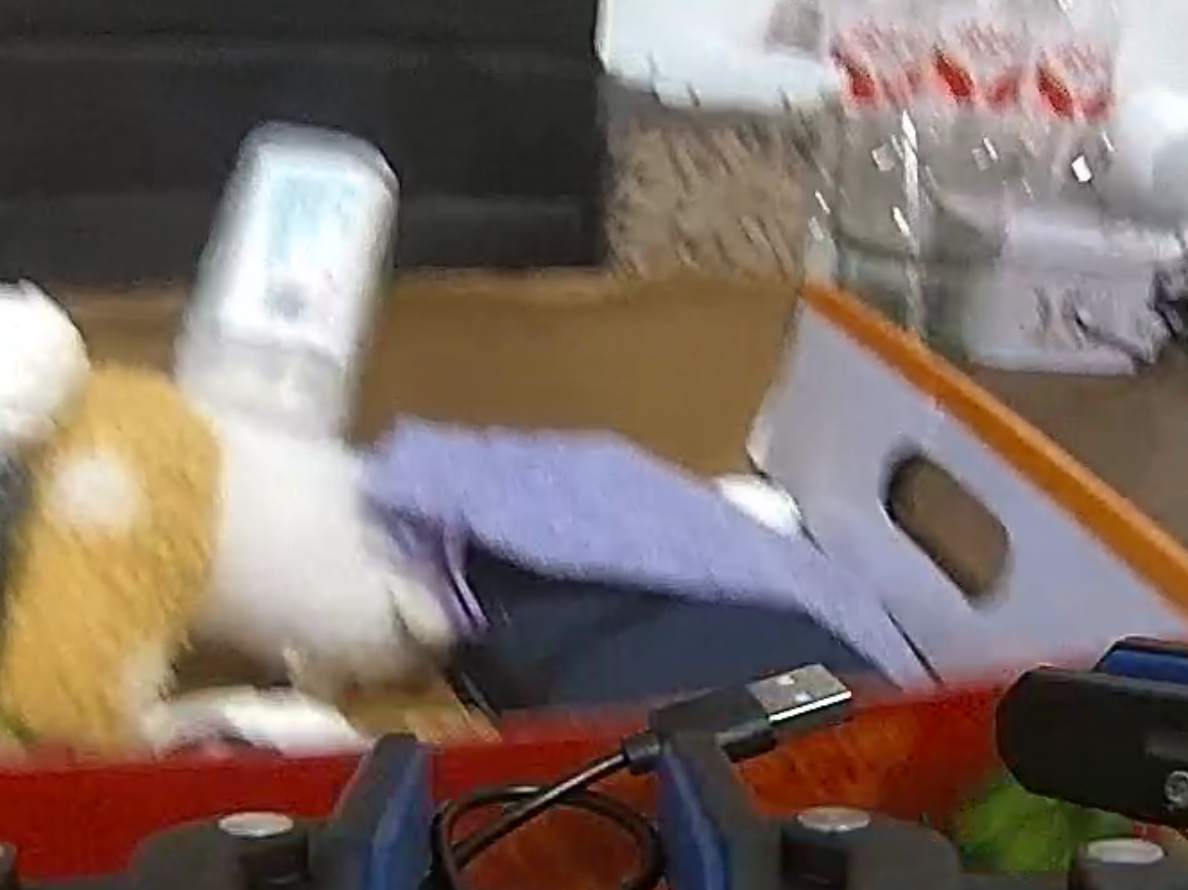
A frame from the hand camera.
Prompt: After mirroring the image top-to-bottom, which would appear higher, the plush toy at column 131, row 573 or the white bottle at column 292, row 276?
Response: the plush toy

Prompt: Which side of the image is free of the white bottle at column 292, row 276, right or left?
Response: right

